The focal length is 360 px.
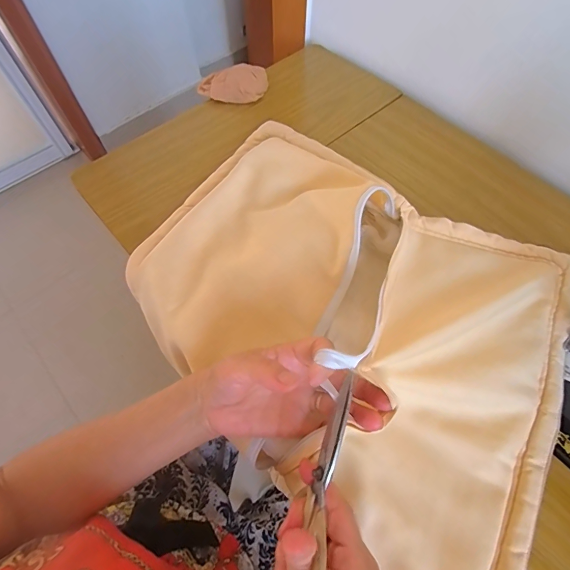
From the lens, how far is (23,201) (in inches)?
56.89

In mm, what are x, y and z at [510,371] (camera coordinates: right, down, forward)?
(189, 73, 301)

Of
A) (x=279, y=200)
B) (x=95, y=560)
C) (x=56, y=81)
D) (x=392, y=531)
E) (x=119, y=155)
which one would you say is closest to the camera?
(x=95, y=560)

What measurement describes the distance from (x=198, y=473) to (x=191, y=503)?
0.038m

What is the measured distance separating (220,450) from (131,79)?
5.450 feet

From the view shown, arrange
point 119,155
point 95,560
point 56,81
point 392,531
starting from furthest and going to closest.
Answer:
point 56,81 → point 119,155 → point 392,531 → point 95,560

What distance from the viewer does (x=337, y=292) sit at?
1.123 ft

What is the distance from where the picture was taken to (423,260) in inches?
13.08

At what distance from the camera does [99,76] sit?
1536 mm

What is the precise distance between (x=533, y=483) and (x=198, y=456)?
16.14 inches

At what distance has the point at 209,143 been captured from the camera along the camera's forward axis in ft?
1.514

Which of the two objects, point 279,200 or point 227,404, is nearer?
point 227,404

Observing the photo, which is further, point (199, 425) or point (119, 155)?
point (119, 155)

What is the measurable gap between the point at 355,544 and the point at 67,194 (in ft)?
5.226

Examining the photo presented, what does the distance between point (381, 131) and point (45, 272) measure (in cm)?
139.4

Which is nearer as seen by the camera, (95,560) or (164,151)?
(95,560)

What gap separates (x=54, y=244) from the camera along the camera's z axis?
1419 mm

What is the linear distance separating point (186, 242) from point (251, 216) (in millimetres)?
73

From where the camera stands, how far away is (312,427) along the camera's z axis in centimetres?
27.9

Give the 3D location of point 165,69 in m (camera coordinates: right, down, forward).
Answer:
(-0.551, -0.990, 1.652)

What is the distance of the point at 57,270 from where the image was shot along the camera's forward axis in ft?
4.439

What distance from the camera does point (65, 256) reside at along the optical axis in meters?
1.396

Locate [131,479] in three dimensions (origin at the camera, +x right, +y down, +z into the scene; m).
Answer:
(-0.126, 0.159, 0.294)
